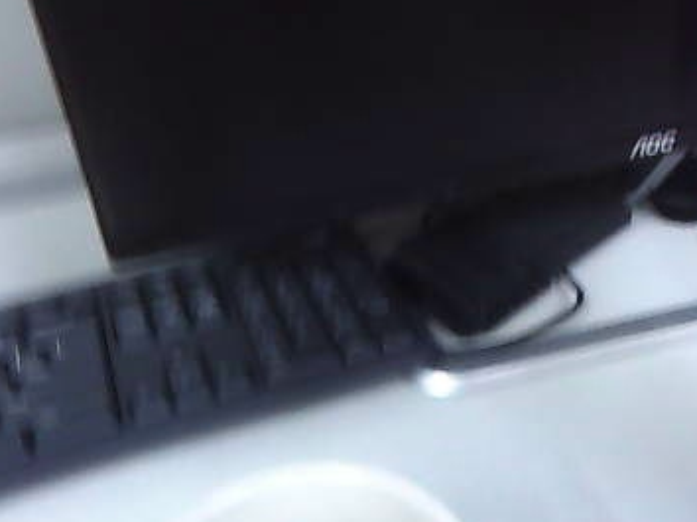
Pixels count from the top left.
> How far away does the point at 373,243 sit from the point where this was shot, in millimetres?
512 millimetres or so.
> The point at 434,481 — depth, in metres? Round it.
0.39 metres, roughly.
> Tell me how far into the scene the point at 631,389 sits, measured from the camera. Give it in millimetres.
It's about 434 millimetres away.
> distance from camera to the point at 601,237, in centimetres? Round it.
It's about 52 centimetres away.
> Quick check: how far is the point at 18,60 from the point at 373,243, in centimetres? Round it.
Approximately 21 centimetres.
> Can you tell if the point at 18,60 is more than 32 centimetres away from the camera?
Yes.
